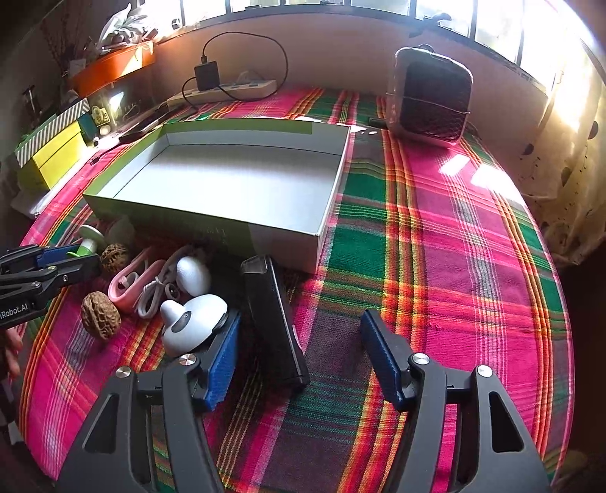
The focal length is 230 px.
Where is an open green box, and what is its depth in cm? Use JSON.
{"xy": [208, 228], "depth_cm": 13.2}
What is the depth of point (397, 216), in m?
0.170
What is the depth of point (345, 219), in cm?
17.0
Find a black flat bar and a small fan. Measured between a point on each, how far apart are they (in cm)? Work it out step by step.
Black flat bar: at (273, 322), depth ≈ 9.8 cm
Small fan: at (432, 99), depth ≈ 20.4 cm
Gap in the image plane ≈ 27.8 cm
Depth gap = 20.4 - 9.8 = 10.6 cm
Total distance = √(gap in the image plane² + depth gap²) = √(27.8² + 10.6²) = 29.8 cm
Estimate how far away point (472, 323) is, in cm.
11.7
